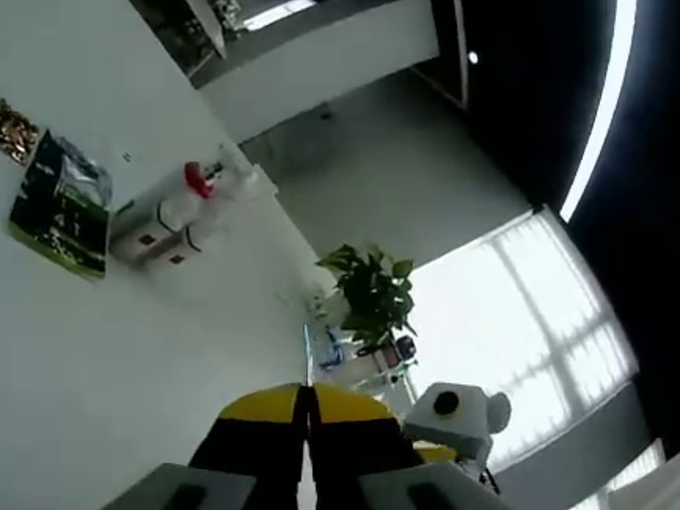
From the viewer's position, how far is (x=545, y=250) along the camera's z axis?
93.85 inches

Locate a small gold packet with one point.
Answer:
(13,129)

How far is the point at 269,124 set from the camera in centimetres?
275.5

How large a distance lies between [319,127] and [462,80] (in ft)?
5.305

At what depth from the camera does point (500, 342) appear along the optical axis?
220.0 cm

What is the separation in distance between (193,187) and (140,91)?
38.1 centimetres

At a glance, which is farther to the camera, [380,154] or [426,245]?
[380,154]

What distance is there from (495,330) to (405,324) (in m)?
1.524

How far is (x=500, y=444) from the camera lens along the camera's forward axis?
73.92 inches

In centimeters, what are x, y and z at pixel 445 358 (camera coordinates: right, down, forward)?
(77.4, 75.4, 225.6)

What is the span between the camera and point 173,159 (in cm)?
54.7

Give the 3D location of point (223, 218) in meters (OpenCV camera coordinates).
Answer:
(-0.131, -0.040, 0.358)

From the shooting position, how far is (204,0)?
6.818 feet

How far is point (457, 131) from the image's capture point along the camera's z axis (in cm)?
304.0

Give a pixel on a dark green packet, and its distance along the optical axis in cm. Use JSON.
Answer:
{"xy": [62, 206], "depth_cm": 23.6}

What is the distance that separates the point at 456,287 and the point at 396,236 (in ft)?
2.142

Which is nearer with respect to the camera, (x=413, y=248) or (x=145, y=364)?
(x=145, y=364)

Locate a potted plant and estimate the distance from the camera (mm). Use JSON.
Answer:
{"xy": [368, 287], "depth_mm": 1065}

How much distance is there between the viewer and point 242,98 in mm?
2451

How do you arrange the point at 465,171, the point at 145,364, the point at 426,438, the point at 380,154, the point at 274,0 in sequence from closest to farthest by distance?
the point at 426,438
the point at 145,364
the point at 465,171
the point at 380,154
the point at 274,0

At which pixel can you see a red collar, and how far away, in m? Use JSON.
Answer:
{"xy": [197, 189], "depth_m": 0.310}
